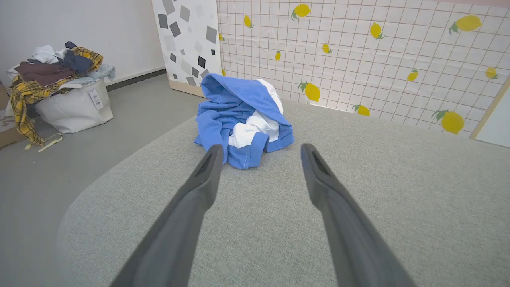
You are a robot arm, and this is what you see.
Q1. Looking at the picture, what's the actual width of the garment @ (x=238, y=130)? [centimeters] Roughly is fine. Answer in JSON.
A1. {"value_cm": 16}

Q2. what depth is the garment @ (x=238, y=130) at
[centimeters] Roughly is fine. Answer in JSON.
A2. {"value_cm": 30}

